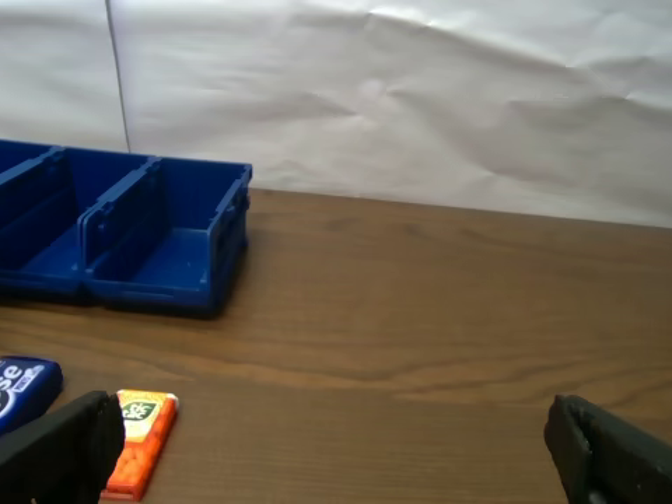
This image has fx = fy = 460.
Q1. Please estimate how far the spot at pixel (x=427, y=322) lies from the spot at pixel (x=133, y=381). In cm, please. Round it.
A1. 24cm

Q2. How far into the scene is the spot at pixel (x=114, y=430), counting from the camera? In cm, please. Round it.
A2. 8cm

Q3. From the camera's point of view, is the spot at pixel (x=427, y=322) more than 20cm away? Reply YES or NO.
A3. YES

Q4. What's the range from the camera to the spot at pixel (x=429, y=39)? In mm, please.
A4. 486mm

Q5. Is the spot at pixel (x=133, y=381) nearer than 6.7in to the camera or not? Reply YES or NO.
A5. NO

